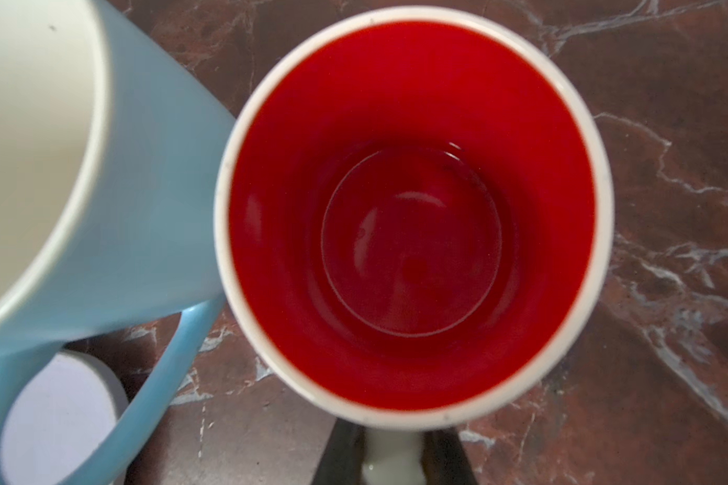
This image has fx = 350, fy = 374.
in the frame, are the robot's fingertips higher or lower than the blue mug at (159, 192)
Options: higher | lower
lower
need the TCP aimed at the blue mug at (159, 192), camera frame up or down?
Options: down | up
up
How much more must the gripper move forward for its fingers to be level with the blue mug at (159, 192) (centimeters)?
0.7 centimetres.
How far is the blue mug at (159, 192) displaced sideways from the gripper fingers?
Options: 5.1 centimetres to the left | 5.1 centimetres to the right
5.1 centimetres to the left
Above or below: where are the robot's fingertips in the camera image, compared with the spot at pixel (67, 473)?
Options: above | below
above
